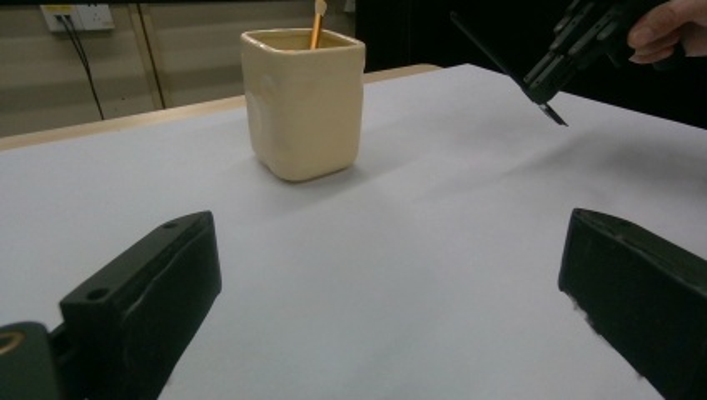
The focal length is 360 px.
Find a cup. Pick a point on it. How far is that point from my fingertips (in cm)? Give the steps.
Where the fingertips would meet: at (384, 223), depth ≈ 11.4 cm
Cup: at (304, 104), depth ≈ 27.0 cm
Forward = object depth - fingertip depth = 27.0 - 11.4 = 15.6 cm
Right of the fingertips ≈ -4.7 cm
Down from the fingertips ≈ -7.9 cm
Distance = sqrt(forward^2 + right^2 + down^2) = sqrt(15.6^2 + (-4.7)^2 + (-7.9)^2) = 18.1 cm
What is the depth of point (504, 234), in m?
0.273
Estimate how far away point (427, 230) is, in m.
0.272
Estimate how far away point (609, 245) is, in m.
0.076
